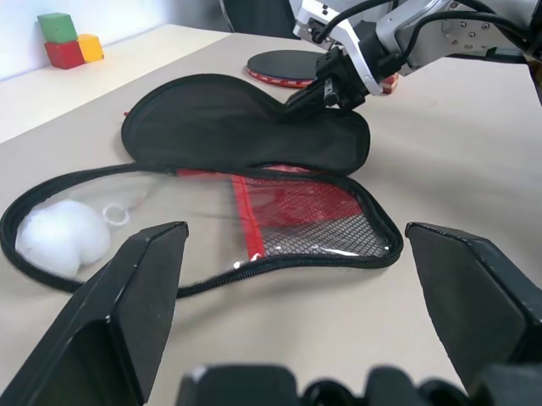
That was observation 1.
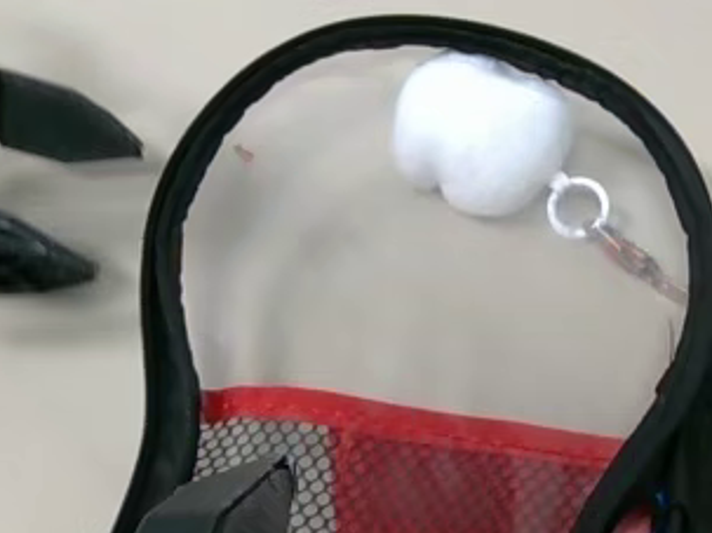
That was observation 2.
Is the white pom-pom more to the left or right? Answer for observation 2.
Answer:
Right.
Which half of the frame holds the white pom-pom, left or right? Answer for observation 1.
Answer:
Left.
